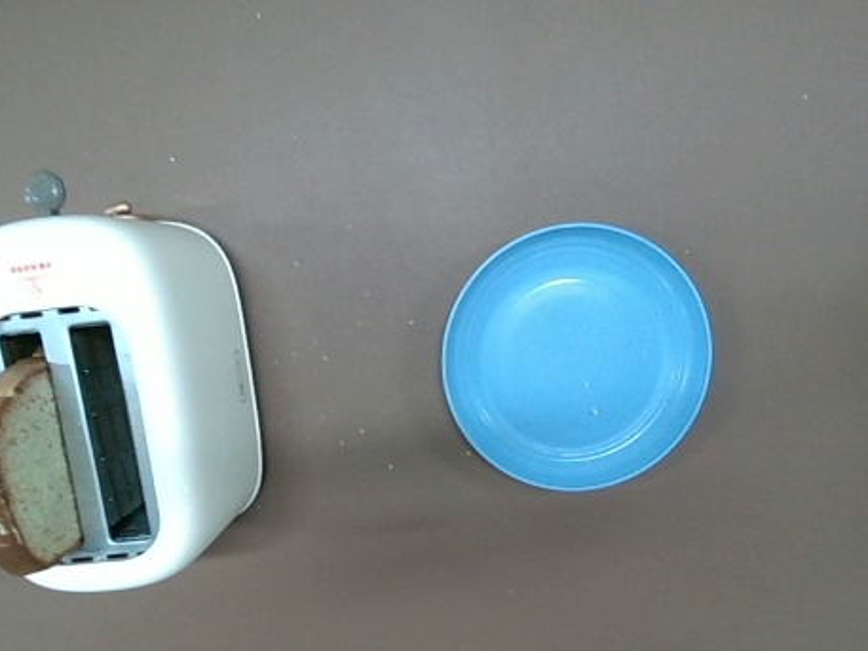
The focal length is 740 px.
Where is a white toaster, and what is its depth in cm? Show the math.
Pixel: (128, 300)
Edges: (77, 217), (139, 586)
Size in pixels = sqrt((139 - 77)^2 + (586 - 217)^2) = 374 px
Actual size: about 21.6 cm
Depth = focal length * actual size / size in pixels = 740 * 21.6 / 374 = 42.7 cm
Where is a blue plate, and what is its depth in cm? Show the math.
Pixel: (578, 334)
Edges: (443, 357), (711, 357)
Size in pixels = 711 - 443 = 268 px
Actual size: about 19.7 cm
Depth = focal length * actual size / size in pixels = 740 * 19.7 / 268 = 54.4 cm
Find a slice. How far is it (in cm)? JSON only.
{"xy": [14, 465], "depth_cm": 37.3}
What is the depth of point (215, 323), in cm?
49.2
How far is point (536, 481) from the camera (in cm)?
56.5
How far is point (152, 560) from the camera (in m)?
0.43
